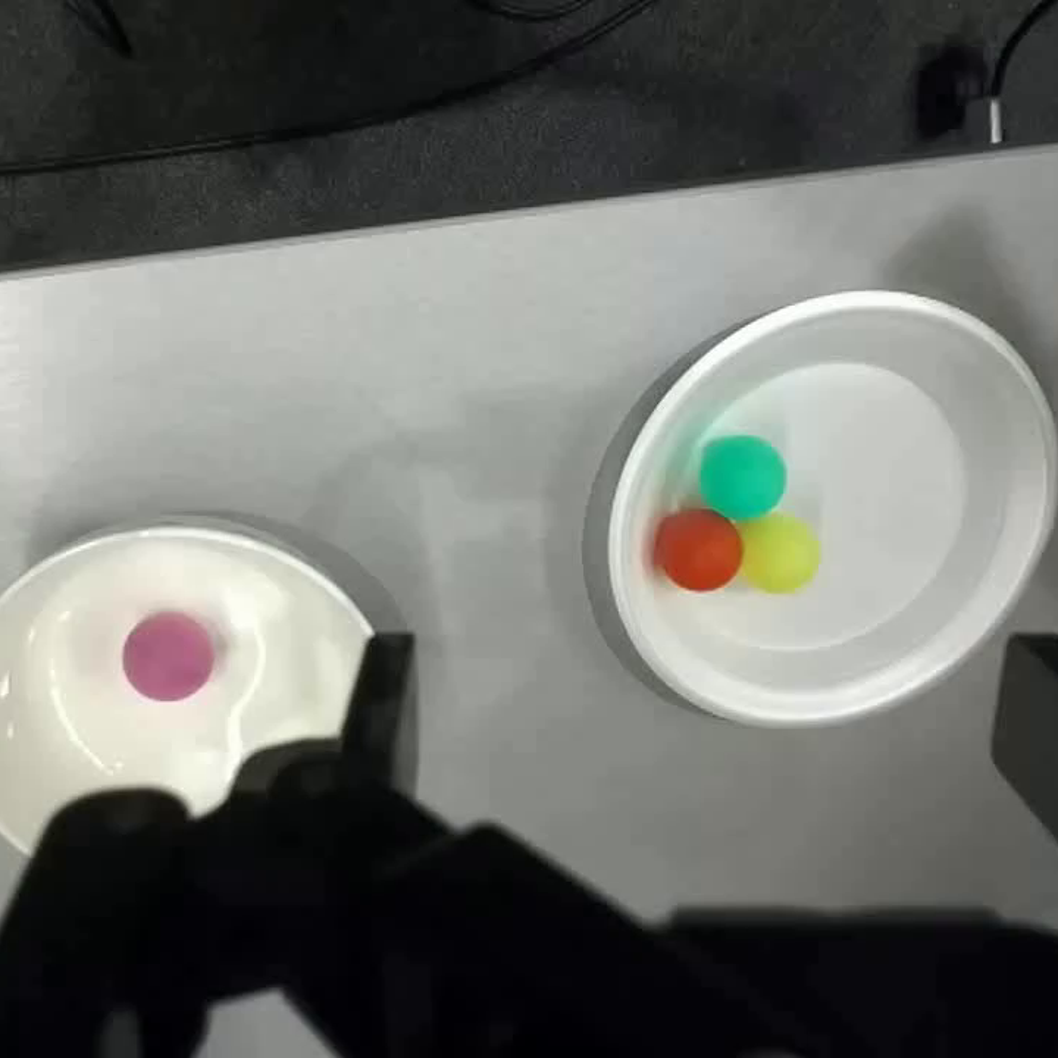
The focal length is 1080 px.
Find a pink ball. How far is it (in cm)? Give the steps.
Pixel: (166, 644)
Endpoints: (122, 656), (213, 656)
Size in pixels = 213 - 122 = 91 px
True size ≈ 3.8 cm
Distance = focal length * true size / size in pixels = 1080 * 3.8 / 91 = 45.1 cm
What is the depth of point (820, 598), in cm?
55.4
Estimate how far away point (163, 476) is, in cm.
48.1
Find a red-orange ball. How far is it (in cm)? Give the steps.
Pixel: (695, 541)
Endpoints: (653, 551), (741, 551)
Size in pixels = 741 - 653 = 88 px
True size ≈ 4.0 cm
Distance = focal length * true size / size in pixels = 1080 * 4.0 / 88 = 49.1 cm
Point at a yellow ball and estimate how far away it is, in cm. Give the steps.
Pixel: (779, 541)
Endpoints: (778, 512), (781, 592)
Size in pixels = sqrt((781 - 778)^2 + (592 - 512)^2) = 80 px
True size ≈ 3.9 cm
Distance = focal length * true size / size in pixels = 1080 * 3.9 / 80 = 52.6 cm
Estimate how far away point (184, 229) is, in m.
1.118
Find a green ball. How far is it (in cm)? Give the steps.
Pixel: (741, 465)
Endpoints: (700, 477), (785, 477)
Size in pixels = 785 - 700 = 85 px
True size ≈ 3.8 cm
Distance = focal length * true size / size in pixels = 1080 * 3.8 / 85 = 48.3 cm
